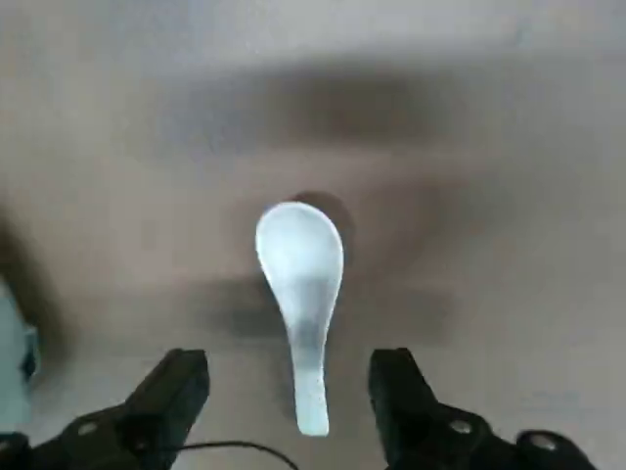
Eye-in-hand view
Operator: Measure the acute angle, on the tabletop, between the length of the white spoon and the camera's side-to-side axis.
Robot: about 81 deg
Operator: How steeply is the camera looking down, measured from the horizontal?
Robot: about 65 deg
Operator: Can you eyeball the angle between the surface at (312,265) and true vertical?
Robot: about 87 deg
